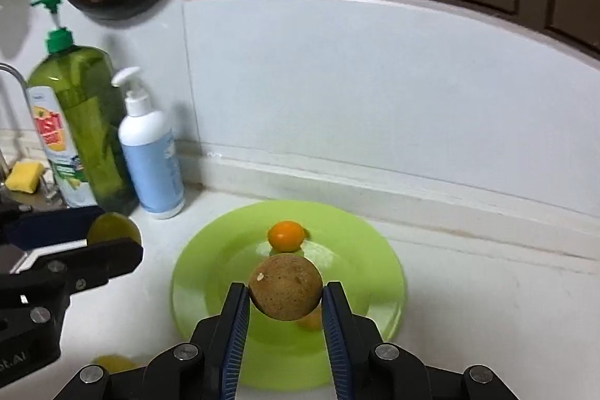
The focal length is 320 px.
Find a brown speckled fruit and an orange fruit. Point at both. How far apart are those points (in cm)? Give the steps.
Brown speckled fruit: at (284, 284), depth ≈ 11.3 cm
Orange fruit: at (284, 236), depth ≈ 32.0 cm
Gap in the image plane ≈ 0.2 cm
Depth gap = 32.0 − 11.3 = 20.7 cm
Total distance = √(gap in the image plane² + depth gap²) = √(0.2² + 20.7²) = 20.7 cm
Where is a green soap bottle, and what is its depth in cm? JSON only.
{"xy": [77, 109], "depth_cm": 27.5}
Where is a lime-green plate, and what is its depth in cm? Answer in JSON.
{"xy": [284, 357], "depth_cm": 24.0}
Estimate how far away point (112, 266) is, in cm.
12.7
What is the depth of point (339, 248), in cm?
33.2
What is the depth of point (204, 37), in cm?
31.1
